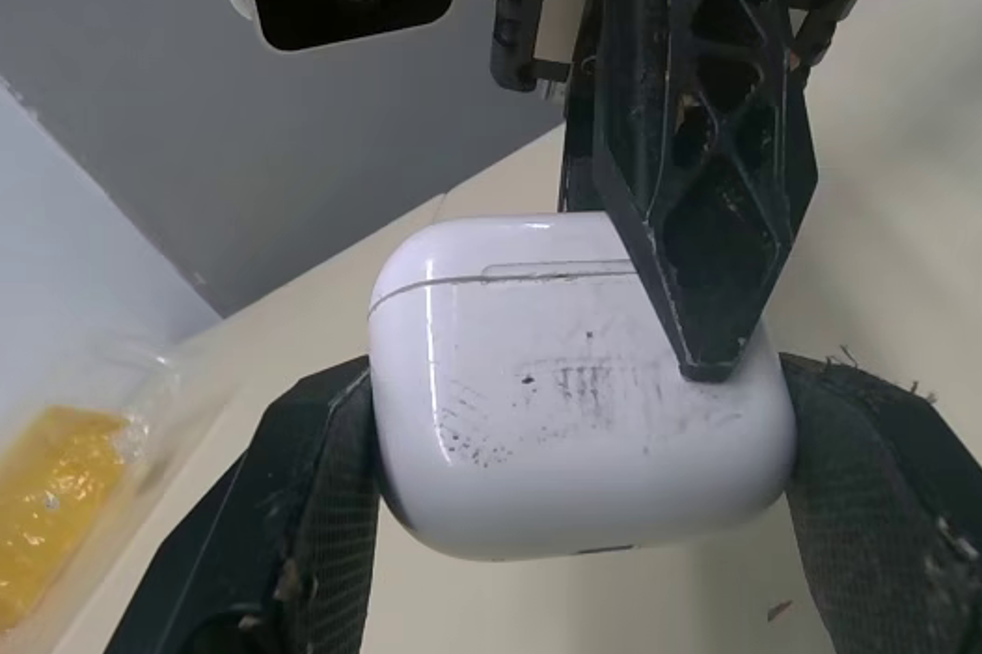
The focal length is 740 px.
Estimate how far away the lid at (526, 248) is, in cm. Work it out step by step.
True size: about 3.1 cm
Endpoints: (383, 268), (617, 236)
Size in the image = sqrt((617 - 383)^2 + (268 - 236)^2) = 236 px
Distance from the camera = focal length * true size / size in the image = 740 * 3.1 / 236 = 9.7 cm
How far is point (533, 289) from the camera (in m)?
0.089
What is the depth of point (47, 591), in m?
0.450
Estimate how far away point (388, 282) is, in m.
0.094
